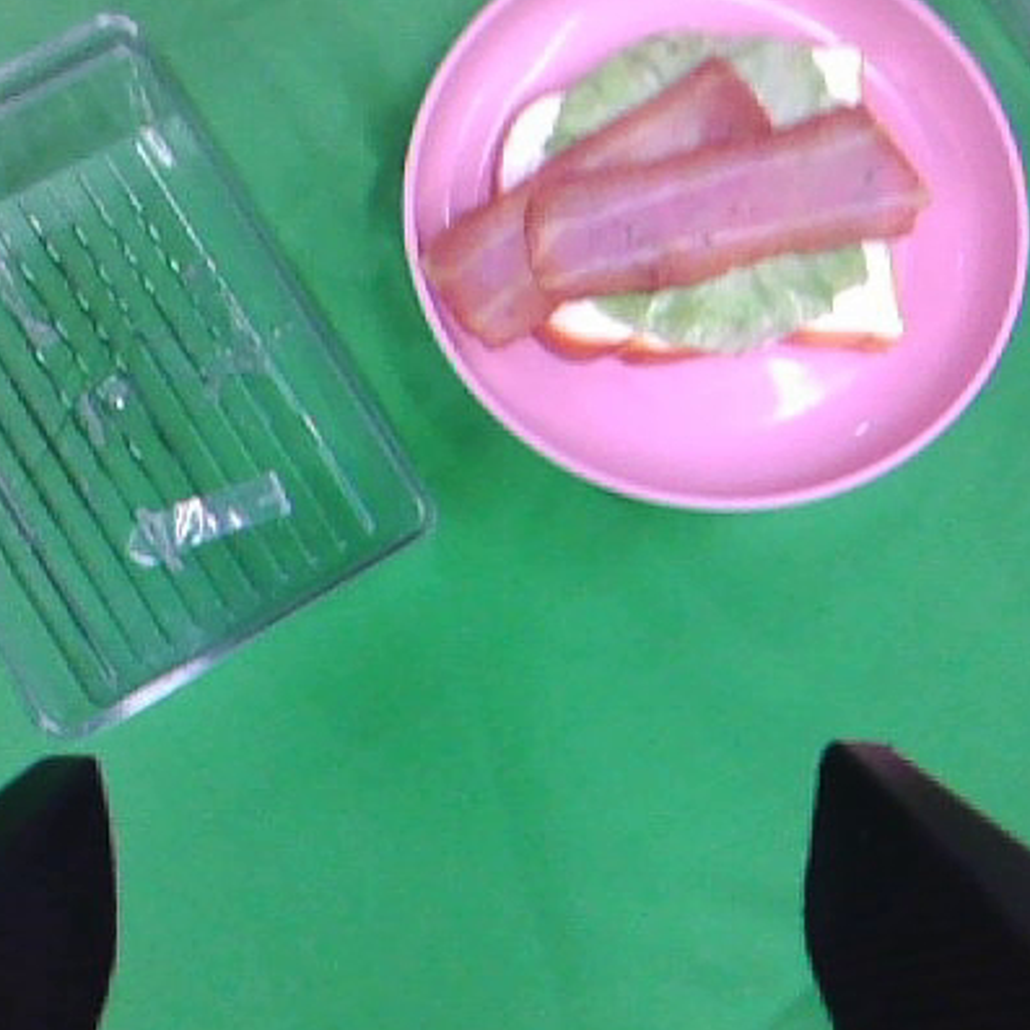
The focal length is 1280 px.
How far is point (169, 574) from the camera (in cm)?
42.9
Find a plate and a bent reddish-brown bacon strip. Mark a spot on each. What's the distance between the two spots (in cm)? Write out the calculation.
Plate: at (782, 424), depth ~ 44.6 cm
Bent reddish-brown bacon strip: at (828, 182), depth ~ 43.2 cm
Gap across the image ~ 8.1 cm
Depth gap = 44.6 - 43.2 = 1.4 cm
Straight-line distance = sqrt(gap across the image**2 + depth gap**2) = sqrt(8.1**2 + 1.4**2) = 8.2 cm
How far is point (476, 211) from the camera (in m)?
0.423
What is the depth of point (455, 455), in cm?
44.2
